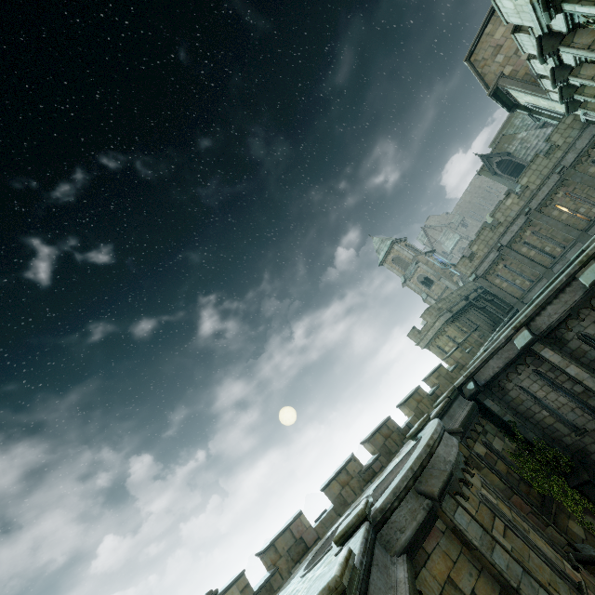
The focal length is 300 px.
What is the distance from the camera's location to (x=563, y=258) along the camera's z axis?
22.5 meters

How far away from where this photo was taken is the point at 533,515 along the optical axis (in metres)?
8.92

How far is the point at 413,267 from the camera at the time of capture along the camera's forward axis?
176 ft

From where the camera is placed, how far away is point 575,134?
20.4 metres

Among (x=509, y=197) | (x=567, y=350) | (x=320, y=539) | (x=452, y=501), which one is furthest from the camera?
(x=509, y=197)

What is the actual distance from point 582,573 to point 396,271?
51.8 metres

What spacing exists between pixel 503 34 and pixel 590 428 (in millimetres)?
24258

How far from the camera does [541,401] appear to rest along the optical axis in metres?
12.6

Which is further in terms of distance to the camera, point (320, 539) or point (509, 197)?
point (509, 197)

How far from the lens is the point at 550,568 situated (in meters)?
6.90

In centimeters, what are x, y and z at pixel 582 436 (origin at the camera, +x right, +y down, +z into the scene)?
(1123, 548, 1173)

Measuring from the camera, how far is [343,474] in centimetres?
1468

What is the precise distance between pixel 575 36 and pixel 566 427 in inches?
546

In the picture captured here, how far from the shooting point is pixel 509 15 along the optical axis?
31.8 ft

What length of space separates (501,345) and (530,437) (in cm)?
406

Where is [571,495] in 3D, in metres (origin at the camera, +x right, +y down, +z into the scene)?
(10.53, 7.64, 11.45)

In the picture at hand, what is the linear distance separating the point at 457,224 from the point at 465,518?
81970 mm

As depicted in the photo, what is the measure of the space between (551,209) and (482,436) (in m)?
19.4

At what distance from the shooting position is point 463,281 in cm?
4616

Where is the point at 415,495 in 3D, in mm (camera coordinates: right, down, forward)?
(2744, 4631, 6941)

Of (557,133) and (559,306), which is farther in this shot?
(557,133)

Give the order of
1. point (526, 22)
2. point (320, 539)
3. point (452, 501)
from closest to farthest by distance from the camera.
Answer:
point (452, 501)
point (526, 22)
point (320, 539)

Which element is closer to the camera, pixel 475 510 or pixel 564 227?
pixel 475 510
